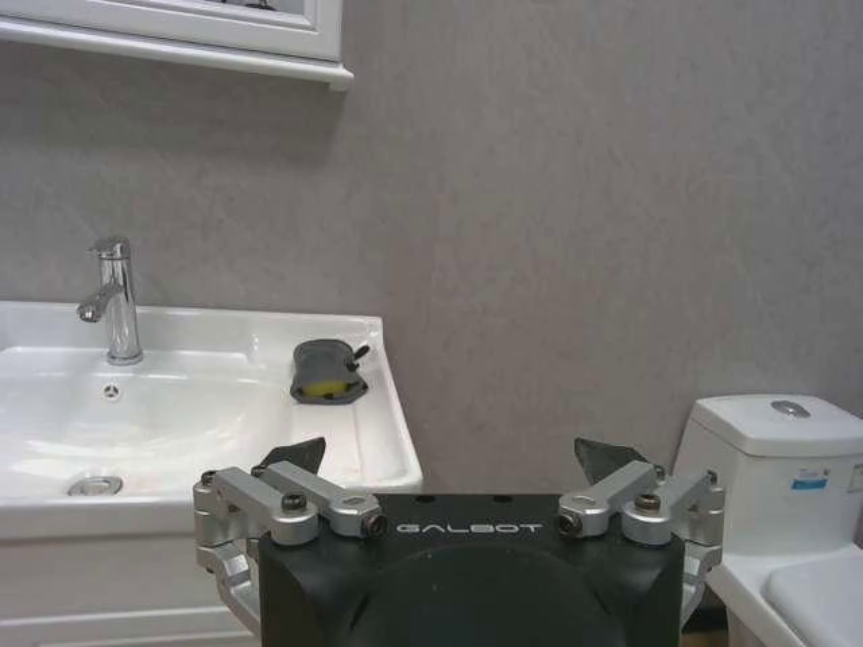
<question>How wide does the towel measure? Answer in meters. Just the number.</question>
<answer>0.096</answer>
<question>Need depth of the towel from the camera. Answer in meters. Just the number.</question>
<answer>0.742</answer>
